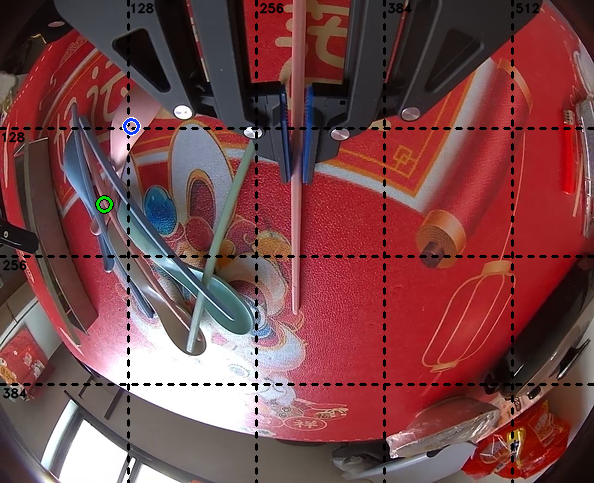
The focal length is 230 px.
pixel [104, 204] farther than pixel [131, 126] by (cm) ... 2.8
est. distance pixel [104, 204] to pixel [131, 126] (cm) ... 7.4
